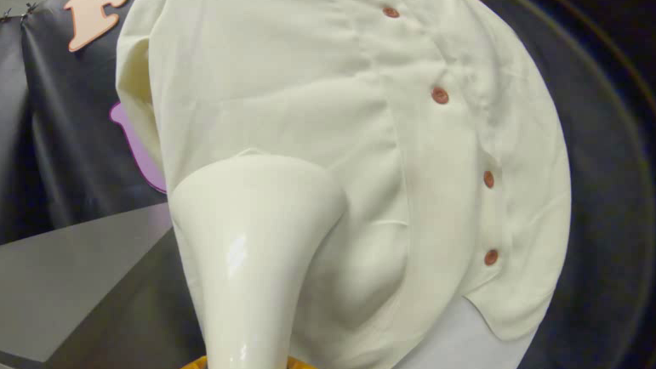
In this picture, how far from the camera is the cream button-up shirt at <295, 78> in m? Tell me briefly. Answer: The cream button-up shirt at <295, 78> sits about 0.180 m away.
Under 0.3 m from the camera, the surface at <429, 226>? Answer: yes
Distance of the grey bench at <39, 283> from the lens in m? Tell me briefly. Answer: About 0.105 m.
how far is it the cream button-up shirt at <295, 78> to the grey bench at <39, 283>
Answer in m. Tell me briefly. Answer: Estimated: 0.252 m.
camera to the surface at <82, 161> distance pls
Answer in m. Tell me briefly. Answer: That's 0.462 m.
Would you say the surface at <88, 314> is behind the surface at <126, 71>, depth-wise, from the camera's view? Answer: no
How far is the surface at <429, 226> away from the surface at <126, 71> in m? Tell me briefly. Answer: That's roughly 0.263 m.
